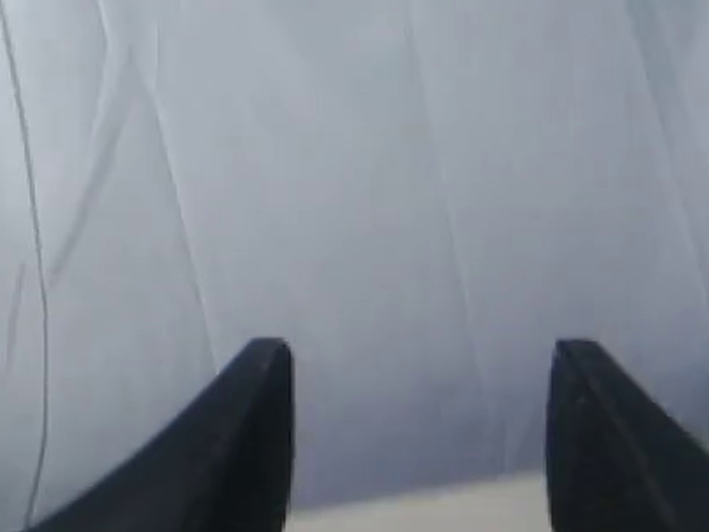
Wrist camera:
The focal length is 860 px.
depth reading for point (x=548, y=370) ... 81.6 cm.
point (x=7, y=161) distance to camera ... 82.9 cm.
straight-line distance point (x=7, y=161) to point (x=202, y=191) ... 18.2 cm.
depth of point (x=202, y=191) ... 81.3 cm.
